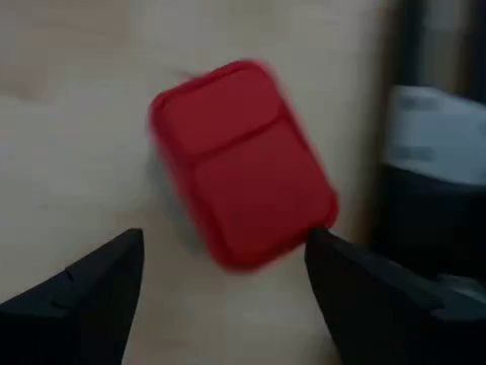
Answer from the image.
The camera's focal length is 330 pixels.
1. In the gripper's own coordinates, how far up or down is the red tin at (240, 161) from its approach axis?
Up 2.2 centimetres.
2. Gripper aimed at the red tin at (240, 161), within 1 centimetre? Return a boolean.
False
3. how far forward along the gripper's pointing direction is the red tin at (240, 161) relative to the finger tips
1.5 centimetres.
